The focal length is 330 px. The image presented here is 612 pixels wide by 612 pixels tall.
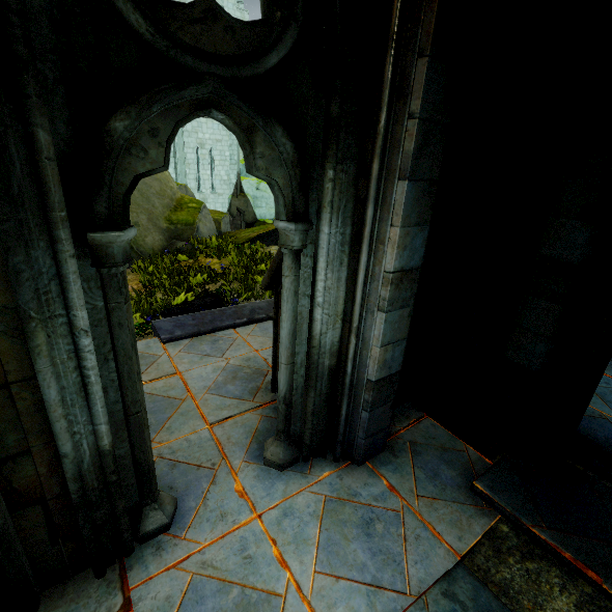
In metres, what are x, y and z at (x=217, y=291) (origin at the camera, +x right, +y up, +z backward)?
(-1.89, 0.31, -7.09)

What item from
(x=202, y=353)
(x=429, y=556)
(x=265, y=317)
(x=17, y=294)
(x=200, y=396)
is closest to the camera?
(x=17, y=294)

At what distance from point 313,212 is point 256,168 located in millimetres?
521

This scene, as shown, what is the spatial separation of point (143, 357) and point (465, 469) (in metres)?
4.06

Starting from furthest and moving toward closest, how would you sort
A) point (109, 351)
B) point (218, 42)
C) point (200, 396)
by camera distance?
point (200, 396), point (109, 351), point (218, 42)

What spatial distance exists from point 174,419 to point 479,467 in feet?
10.2

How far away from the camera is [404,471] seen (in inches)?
123

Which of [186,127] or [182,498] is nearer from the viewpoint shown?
[182,498]

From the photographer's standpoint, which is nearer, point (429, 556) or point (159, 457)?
point (429, 556)

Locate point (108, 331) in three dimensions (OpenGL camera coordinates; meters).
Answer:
(-1.11, -0.14, -1.87)

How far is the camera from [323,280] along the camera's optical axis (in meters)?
2.46

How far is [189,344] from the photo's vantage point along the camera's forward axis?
4.96m

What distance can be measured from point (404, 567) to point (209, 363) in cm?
314

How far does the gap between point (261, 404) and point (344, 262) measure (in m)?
2.17

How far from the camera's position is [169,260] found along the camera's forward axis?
916 cm

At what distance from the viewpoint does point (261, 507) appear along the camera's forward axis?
2.74 meters

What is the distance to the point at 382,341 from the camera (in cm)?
264

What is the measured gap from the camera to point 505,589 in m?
2.38

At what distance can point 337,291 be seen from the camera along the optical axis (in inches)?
101

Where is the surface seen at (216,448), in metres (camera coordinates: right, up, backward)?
(-0.87, -1.38, -3.25)

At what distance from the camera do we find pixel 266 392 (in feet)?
13.3

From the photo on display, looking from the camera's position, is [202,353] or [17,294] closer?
[17,294]

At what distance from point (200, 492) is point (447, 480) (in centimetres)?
219
